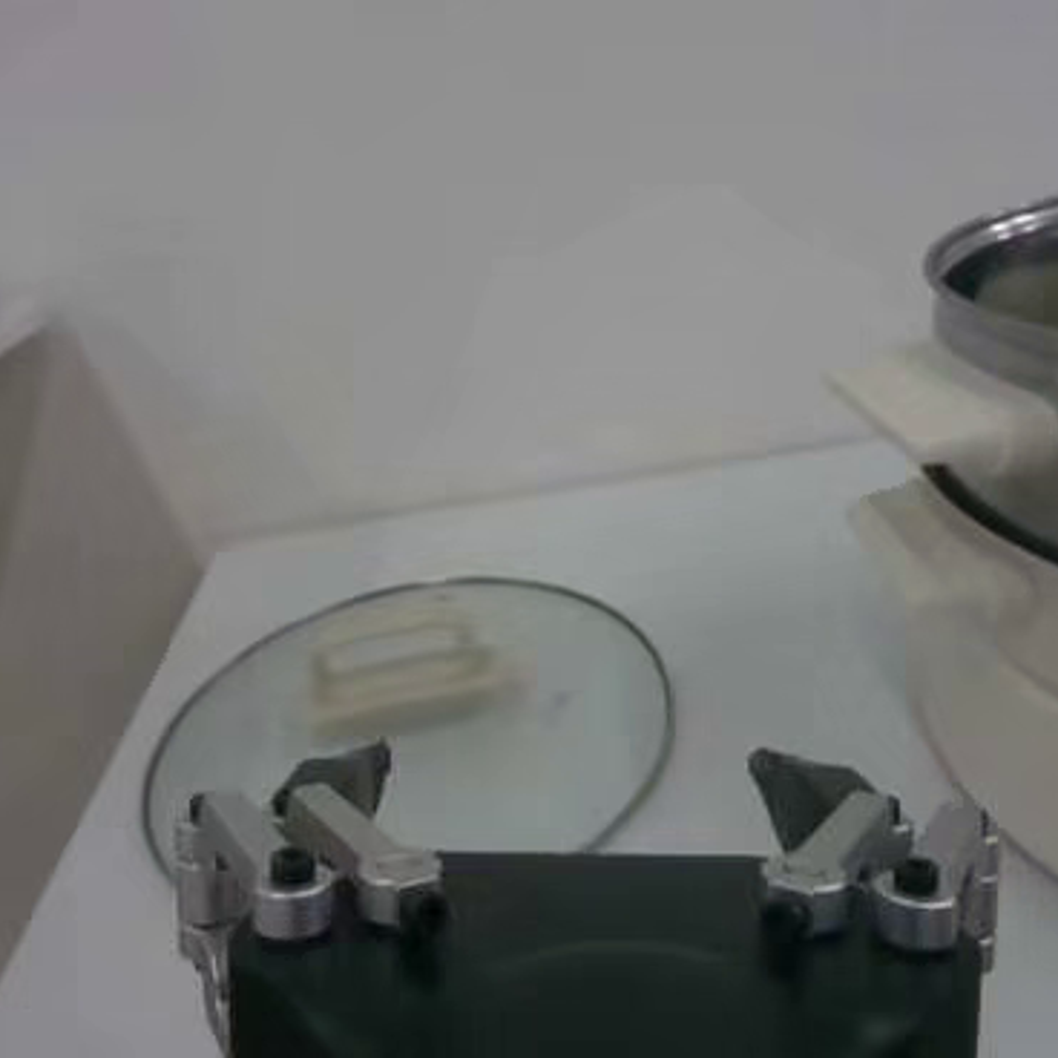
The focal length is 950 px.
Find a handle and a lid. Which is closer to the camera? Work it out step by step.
Handle: pixel (961, 421), depth ≈ 29.3 cm
Lid: pixel (484, 671), depth ≈ 48.8 cm
Compare the depths: 29.3 < 48.8
Answer: handle
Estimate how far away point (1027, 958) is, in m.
0.342
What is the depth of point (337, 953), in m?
0.140
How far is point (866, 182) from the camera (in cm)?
64.5
